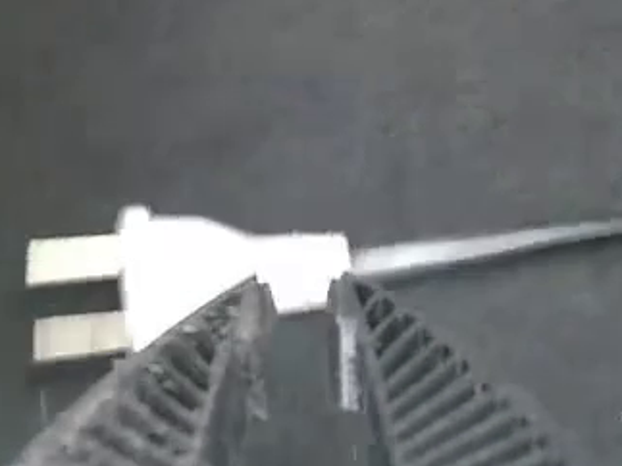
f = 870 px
The distance from the camera to the surface at (374, 185) exceeds that to the surface at (147, 438) by 6 cm.
Relative to the camera, the surface at (58, 41) sits at a depth of 15 cm.
Of the surface at (222, 345) and the loose plug at (201, 258), nearest the camera position is the surface at (222, 345).
The distance from the camera to the surface at (482, 99) is 17 cm.
